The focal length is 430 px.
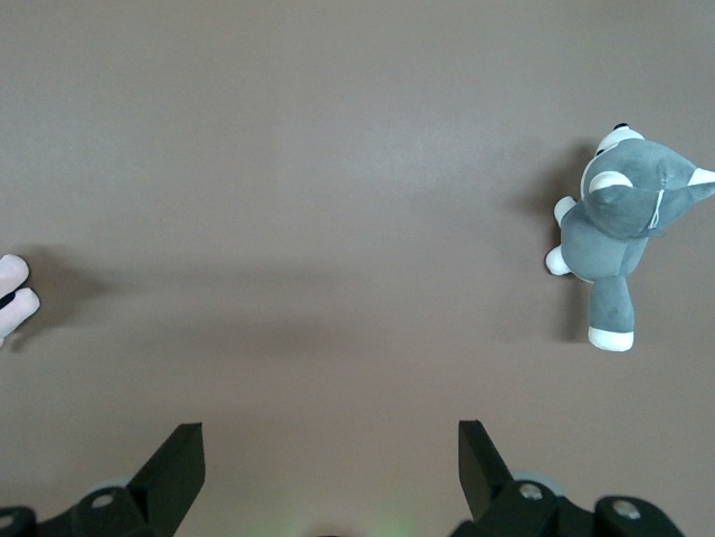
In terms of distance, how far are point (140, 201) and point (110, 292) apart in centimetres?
14.3

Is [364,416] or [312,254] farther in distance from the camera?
[364,416]

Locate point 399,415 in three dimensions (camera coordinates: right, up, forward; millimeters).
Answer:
(60, -224, 666)

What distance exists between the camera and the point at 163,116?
1.948 ft

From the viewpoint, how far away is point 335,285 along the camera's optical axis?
0.632 meters

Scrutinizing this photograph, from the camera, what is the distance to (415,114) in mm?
593

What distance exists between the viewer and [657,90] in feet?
1.924

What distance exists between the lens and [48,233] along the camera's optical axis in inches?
24.41

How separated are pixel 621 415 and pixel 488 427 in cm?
20.7

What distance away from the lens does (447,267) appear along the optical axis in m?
0.628

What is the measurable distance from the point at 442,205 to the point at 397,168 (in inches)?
3.27

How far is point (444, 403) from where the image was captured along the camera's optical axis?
2.172 feet

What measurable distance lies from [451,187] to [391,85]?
162 millimetres

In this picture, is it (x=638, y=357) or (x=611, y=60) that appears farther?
(x=638, y=357)

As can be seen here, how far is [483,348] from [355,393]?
204 mm

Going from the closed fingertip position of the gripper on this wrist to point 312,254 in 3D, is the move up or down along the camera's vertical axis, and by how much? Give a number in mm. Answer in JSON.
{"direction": "up", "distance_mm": 82}

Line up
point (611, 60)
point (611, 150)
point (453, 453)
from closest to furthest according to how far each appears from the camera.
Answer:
1. point (611, 150)
2. point (611, 60)
3. point (453, 453)

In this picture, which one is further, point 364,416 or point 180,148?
point 364,416

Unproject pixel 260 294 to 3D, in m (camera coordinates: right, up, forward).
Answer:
(-0.146, -0.036, 0.635)

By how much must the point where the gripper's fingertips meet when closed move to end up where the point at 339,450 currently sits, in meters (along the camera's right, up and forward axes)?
(-0.023, -0.222, 0.511)

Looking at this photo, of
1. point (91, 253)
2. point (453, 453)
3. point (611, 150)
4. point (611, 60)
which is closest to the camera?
point (611, 150)

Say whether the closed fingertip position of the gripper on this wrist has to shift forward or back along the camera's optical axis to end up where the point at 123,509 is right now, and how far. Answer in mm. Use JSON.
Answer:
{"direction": "back", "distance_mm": 64}

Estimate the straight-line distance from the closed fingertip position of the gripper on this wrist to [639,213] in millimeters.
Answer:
457

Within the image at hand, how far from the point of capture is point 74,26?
0.574 meters

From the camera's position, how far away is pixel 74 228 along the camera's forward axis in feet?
2.030

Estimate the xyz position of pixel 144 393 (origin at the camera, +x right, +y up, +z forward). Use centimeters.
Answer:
(-33.1, -18.9, 66.0)

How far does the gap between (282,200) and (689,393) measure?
682 millimetres
